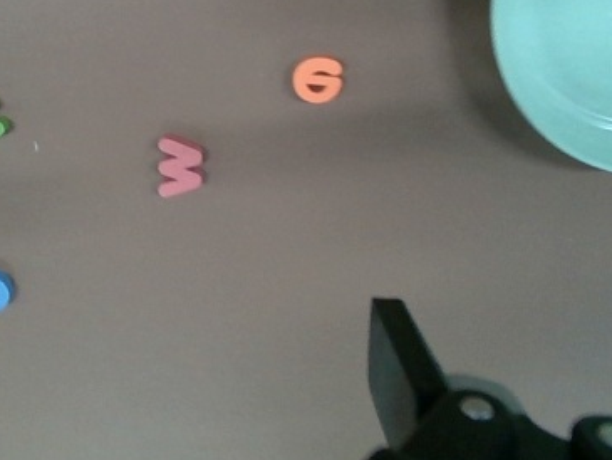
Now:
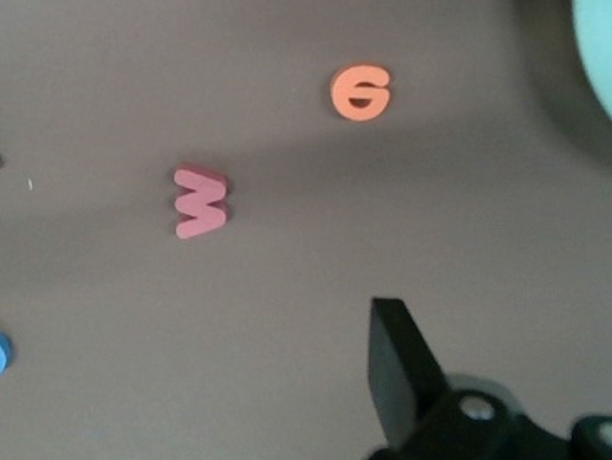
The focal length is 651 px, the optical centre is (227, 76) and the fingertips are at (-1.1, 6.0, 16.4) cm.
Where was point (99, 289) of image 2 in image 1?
[92, 238]
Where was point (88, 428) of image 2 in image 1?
[78, 360]
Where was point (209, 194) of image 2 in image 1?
[188, 160]
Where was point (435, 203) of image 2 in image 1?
[378, 176]
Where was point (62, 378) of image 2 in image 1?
[58, 315]
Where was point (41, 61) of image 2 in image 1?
[49, 41]
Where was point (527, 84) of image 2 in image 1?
[456, 79]
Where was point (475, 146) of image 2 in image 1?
[412, 129]
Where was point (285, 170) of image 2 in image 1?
[253, 143]
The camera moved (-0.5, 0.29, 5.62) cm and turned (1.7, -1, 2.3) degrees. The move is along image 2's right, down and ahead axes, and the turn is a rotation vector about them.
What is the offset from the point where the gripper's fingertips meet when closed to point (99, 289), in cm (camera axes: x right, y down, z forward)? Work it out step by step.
In image 1: (92, 238)
Lens distortion: small
Without the rotation = (92, 238) rotated by (-1.7, 1, -2.3) degrees = (110, 263)
Shift in y = 263 - 289 = -26 px
Pixels from centre = 263 - 76 = 187 px
Depth = (focal length * move down - pixels from centre * move ahead) / shift = (651 * 0.29 - 187 * 5.62) / (-26) = (188.79 - 1050.94) / (-26) = -862.15 / (-26) = 33.2 cm
Right of the camera = (x - centre x) * depth / focal length = (99 - 227) * 33.2 / 651 = -6.5 cm
Down from the camera = (y - centre y) * depth / focal length = (289 - 76) * 33.2 / 651 = 10.9 cm
From the fingertips = (right, down, depth) - fingertips = (-6.5, 10.9, 33.2) - (-1.1, 6.0, 16.4) = (-5.4, 4.9, 16.8) cm
Between the fingers? no
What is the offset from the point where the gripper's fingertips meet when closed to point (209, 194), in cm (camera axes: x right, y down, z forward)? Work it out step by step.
In image 1: (188, 160)
Lens distortion: small
Without the rotation = (188, 160) rotated by (-1.7, 1, -2.3) degrees = (203, 181)
Shift in y = 181 - 194 = -13 px
Pixels from centre = 181 - 76 = 105 px
Depth = (focal length * move down - pixels from centre * move ahead) / shift = (651 * 0.29 - 105 * 5.62) / (-13) = (188.79 - 590.1) / (-13) = -401.31 / (-13) = 30.9 cm
Right of the camera = (x - centre x) * depth / focal length = (209 - 227) * 30.9 / 651 = -0.9 cm
Down from the camera = (y - centre y) * depth / focal length = (194 - 76) * 30.9 / 651 = 5.6 cm
From the fingertips = (right, down, depth) - fingertips = (-0.9, 5.6, 30.9) - (-1.1, 6.0, 16.4) = (0.2, -0.4, 14.5) cm
Between the fingers? no
